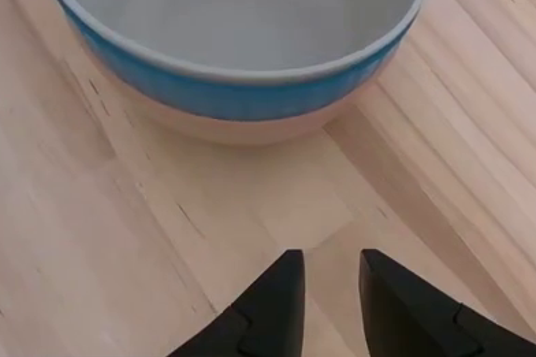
| the blue bowl at (259, 85) depth estimate | 17.5 cm |
| sideways move to the blue bowl at (259, 85) | left by 2.6 cm |
| vertical end effector jog to the blue bowl at (259, 85) in wrist frame | up by 3.3 cm |
